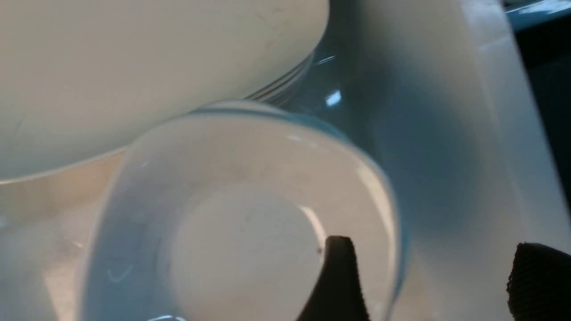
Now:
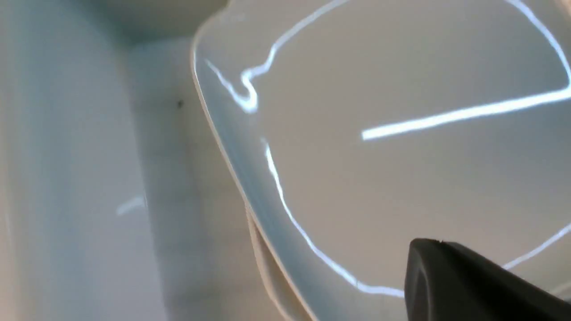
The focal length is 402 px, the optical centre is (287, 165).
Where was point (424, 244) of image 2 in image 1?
on the gripper
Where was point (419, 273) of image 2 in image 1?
on the gripper
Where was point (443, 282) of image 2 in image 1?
on the gripper
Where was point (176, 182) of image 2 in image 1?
out of view
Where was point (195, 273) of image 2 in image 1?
out of view
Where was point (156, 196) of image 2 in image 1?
out of view
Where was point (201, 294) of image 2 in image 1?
out of view
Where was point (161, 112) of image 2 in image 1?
out of view
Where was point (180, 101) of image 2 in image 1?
out of view
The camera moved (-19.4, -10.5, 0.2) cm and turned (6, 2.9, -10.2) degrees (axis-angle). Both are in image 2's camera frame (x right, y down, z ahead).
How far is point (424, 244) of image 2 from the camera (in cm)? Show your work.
Same point in image 1: it moves with the camera, so can't triangulate
Depth by eye ≈ 11.1 cm
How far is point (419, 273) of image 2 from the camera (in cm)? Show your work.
Same point in image 1: it moves with the camera, so can't triangulate
Depth by eye ≈ 10.1 cm
